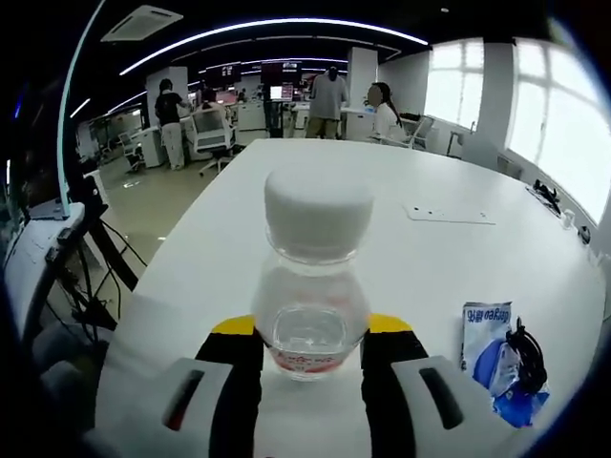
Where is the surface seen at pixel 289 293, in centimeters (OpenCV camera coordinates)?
(-0.8, 2.4, 7.2)

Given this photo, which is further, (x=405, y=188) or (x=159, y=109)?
(x=159, y=109)

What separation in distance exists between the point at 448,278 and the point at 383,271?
0.107m

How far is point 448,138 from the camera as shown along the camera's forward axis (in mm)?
2730

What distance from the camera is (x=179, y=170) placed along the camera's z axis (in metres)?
2.710

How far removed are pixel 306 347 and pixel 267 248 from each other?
0.729 ft

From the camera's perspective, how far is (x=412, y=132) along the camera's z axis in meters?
2.756

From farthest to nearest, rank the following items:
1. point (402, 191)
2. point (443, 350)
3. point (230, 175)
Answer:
1. point (230, 175)
2. point (402, 191)
3. point (443, 350)

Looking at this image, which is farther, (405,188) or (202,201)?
(405,188)

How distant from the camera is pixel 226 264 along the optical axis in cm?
25.9

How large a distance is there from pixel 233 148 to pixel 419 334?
338.1 cm

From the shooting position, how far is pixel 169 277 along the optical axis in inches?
9.10

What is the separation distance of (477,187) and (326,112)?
7.454 feet

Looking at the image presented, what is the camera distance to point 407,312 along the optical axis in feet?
0.676

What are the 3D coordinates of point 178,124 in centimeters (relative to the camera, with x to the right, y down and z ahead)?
(-194.2, -150.3, 219.2)

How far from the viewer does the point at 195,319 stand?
0.619 ft

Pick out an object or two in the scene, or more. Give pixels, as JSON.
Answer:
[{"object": "water bottle", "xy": [313, 277]}]

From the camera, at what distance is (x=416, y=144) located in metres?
2.606
